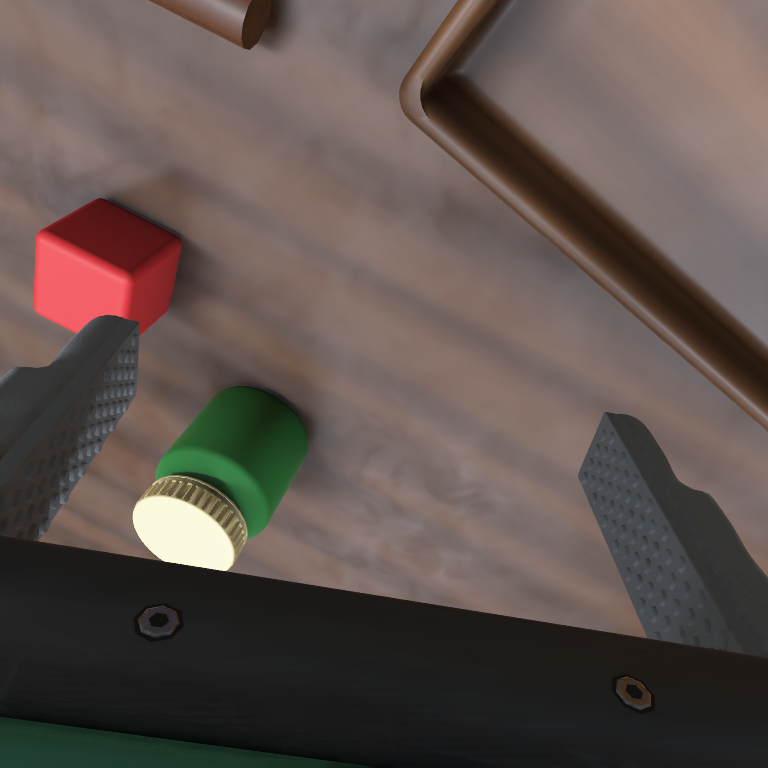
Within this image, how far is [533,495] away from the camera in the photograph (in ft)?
1.23

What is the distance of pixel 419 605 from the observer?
0.255 ft

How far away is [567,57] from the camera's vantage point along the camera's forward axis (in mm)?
243

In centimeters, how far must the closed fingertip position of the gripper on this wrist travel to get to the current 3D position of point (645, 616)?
7.5

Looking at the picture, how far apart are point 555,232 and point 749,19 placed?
0.09 m

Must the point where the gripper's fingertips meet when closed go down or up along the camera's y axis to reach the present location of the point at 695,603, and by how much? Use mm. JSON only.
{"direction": "down", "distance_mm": 32}

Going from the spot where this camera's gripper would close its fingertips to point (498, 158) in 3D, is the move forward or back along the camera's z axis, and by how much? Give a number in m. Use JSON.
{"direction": "forward", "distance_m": 0.073}

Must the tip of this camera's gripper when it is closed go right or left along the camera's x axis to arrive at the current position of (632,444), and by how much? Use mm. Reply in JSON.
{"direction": "right", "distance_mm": 59}

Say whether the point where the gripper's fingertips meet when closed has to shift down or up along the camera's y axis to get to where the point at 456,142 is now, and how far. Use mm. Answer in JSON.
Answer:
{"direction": "up", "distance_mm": 86}

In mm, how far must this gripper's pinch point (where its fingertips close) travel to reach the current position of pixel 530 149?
148

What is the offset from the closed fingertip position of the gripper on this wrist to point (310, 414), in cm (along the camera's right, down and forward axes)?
(-3.9, 1.3, 22.5)

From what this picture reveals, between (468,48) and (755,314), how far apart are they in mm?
155

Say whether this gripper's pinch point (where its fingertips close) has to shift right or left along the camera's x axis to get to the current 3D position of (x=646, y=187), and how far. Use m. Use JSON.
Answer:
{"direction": "right", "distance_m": 0.103}

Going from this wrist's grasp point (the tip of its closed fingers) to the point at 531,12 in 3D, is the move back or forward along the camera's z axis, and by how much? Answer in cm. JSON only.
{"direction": "forward", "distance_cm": 7.4}

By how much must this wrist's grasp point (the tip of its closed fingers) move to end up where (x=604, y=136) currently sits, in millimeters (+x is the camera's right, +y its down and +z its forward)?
(85, -97, 90)

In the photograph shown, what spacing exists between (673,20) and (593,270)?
0.09 metres

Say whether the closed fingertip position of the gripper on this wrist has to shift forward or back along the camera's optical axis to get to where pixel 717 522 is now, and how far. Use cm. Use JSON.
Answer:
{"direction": "back", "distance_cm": 3.4}

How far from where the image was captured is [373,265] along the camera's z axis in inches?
12.71

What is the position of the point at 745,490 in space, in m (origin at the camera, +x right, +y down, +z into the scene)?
(0.177, 0.052, 0.334)

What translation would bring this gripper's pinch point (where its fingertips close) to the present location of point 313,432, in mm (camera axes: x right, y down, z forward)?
(-38, 24, 232)
